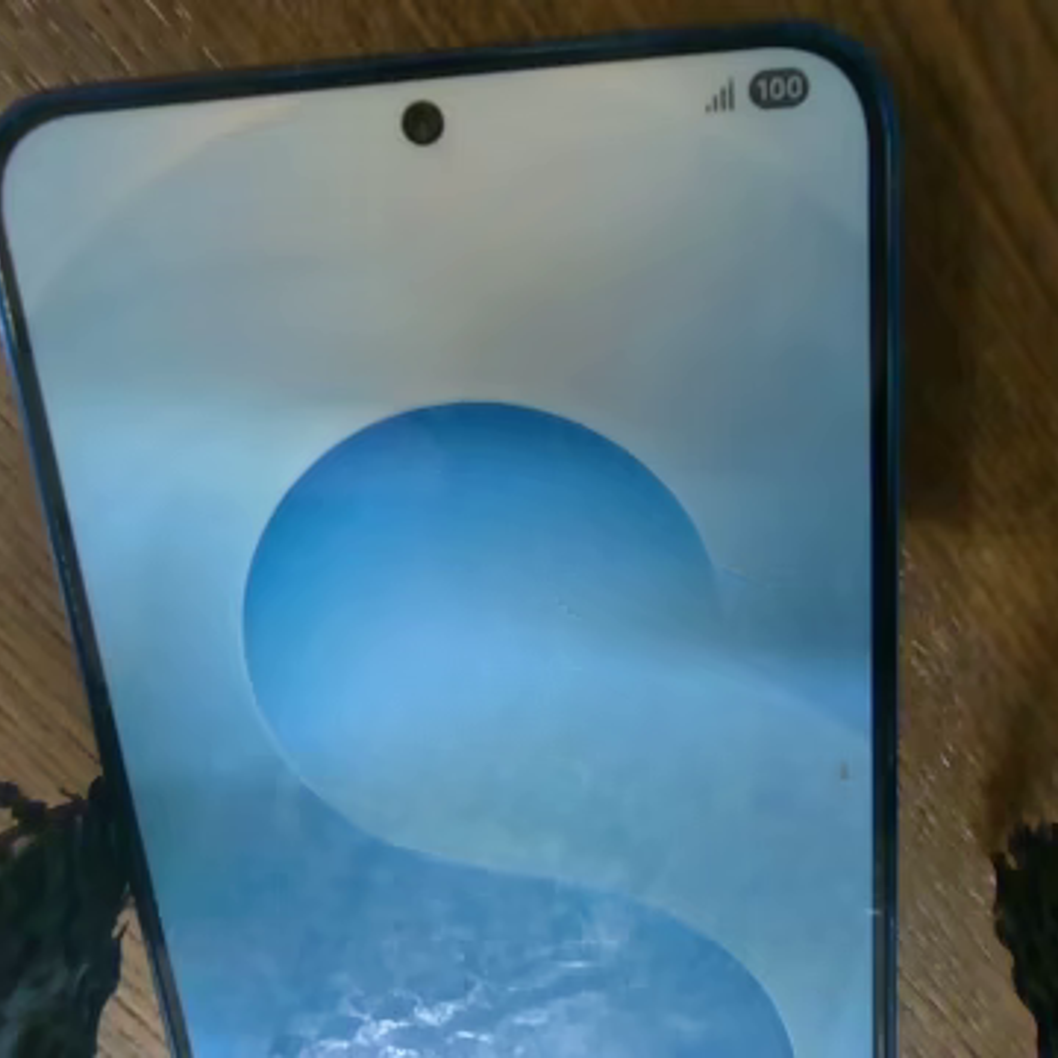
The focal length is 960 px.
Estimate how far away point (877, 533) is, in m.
0.09
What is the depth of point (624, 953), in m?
0.10
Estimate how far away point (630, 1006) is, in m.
0.10
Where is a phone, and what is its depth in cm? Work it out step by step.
Pixel: (448, 307)
Edge pixels: (54, 542), (894, 542)
Span in pixels = 894 - 54 = 840 px
Real span ≈ 7.9 cm
Distance from the camera = focal length × real span / span in pixels = 960 × 7.9 / 840 = 9.0 cm
